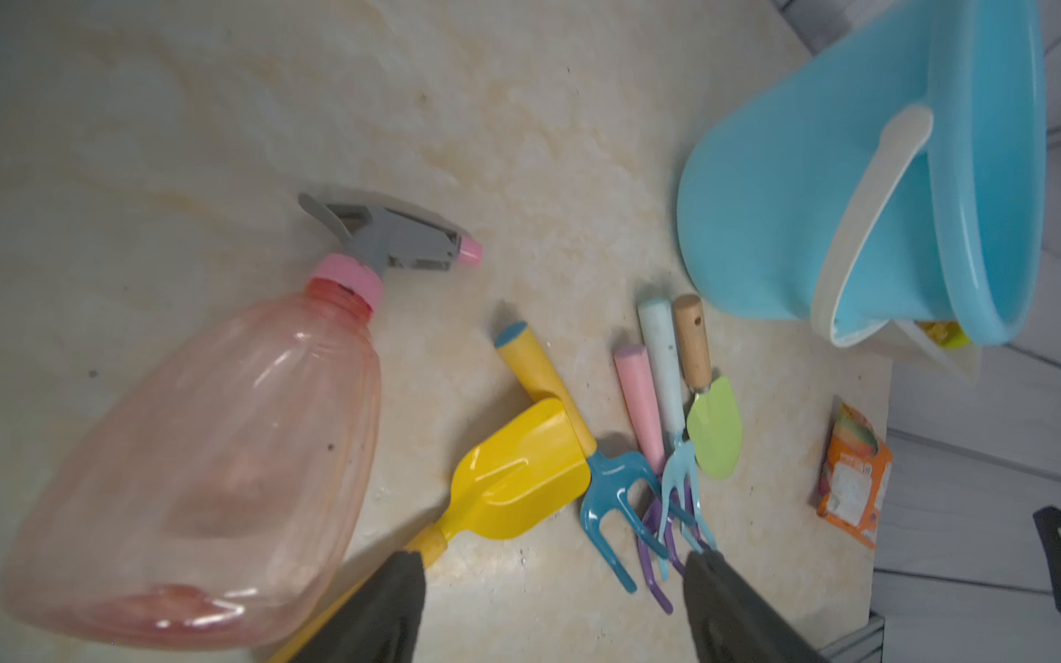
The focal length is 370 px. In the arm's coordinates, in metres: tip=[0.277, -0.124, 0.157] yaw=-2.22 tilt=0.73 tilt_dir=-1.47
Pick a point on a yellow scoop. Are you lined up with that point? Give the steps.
Yellow scoop: pixel (521, 475)
Going straight down, the gripper lands at: (409, 444)
Error right in the image ≈ 0.066 m
Error up in the image ≈ -0.024 m
Image right, in the arm's axes = (cos(yaw), sin(yaw)) = (cos(-2.22), sin(-2.22)) = (-0.605, -0.797)
Image up, in the arm's axes = (-sin(yaw), cos(yaw)) = (0.797, -0.605)
Move = error right · image right + error up · image up = 0.066 · (-0.605, -0.797) + (-0.024) · (0.797, -0.605) = (-0.059, -0.038) m
New position = tip + move = (0.277, -0.124) + (-0.059, -0.038) = (0.218, -0.162) m
Distance to move = √((-0.059)² + (-0.038)²) = 0.070 m
Lined up (within 0.02 m)? 0.070 ≥ 0.02, so no
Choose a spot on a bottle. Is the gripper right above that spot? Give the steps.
Bottle: pixel (185, 535)
Going straight down, the gripper lands at: (409, 444)
Error right in the image ≈ -0.081 m
Error up in the image ≈ 0.000 m
Image right, in the arm's axes = (cos(yaw), sin(yaw)) = (cos(-2.22), sin(-2.22)) = (-0.605, -0.797)
Image up, in the arm's axes = (-sin(yaw), cos(yaw)) = (0.797, -0.605)
Move = error right · image right + error up · image up = -0.081 · (-0.605, -0.797) + 0.000 · (0.797, -0.605) = (0.049, 0.065) m
New position = tip + move = (0.277, -0.124) + (0.049, 0.065) = (0.326, -0.059) m
Distance to move = √(0.049² + 0.065²) = 0.081 m
Lined up (within 0.02 m)? 0.081 ≥ 0.02, so no
